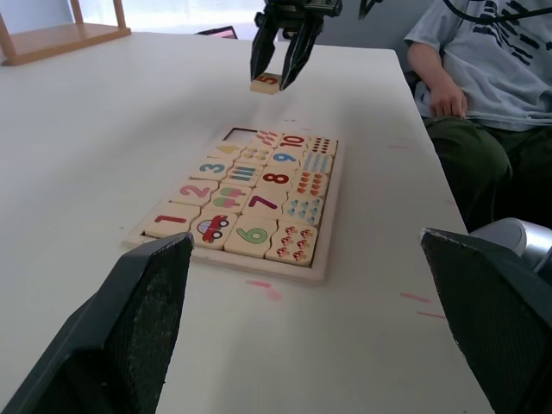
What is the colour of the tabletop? White
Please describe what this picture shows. A wooden number puzzle lies on a white table while a dark robotic gripper holds one of its pieces above the surface, with a seated person partly visible on the right.
How far is the grey shirt located at [483, 60] from where the picture was taken in centimeters? Roughly is fine. Format: JSON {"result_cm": 91}
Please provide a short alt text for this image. A robotic gripper holds a piece above a wooden number puzzle on a table.
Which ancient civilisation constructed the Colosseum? The Colosseum was constructed by the ancient Romans.
What distance is the spot at [323, 392] from the camera at in centimeters? Roughly is fine. Format: JSON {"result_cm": 14}
